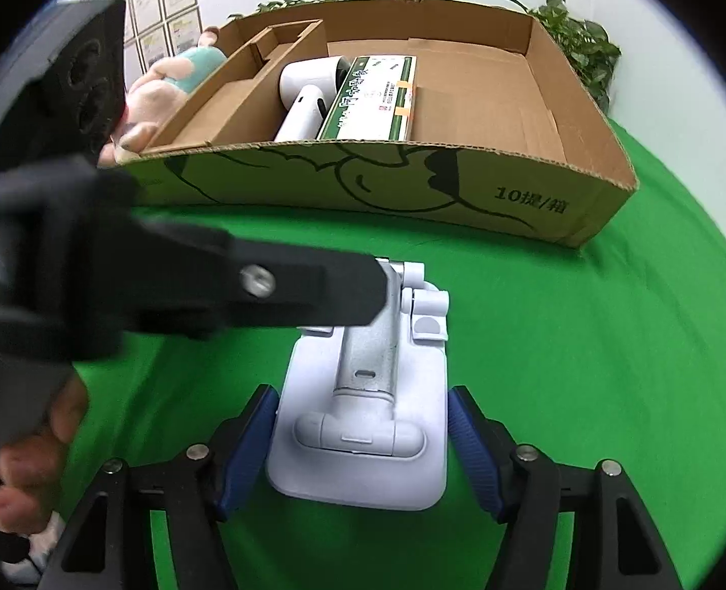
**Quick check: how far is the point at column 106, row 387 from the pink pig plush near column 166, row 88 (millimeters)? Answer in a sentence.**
The distance of the point at column 106, row 387 from the pink pig plush near column 166, row 88 is about 242 mm.

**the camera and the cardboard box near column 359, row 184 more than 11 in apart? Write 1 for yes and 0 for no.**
0

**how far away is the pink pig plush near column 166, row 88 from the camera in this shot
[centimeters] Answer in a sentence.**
Relative to the camera, the pink pig plush near column 166, row 88 sits at a depth of 18.5 cm.

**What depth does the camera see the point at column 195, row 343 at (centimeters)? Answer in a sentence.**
The z-distance from the camera to the point at column 195, row 343 is 14.7 cm.

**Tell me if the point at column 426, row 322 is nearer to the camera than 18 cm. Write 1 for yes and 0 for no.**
1

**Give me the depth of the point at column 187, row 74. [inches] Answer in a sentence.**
From where the picture was taken, the point at column 187, row 74 is about 7.9 in away.

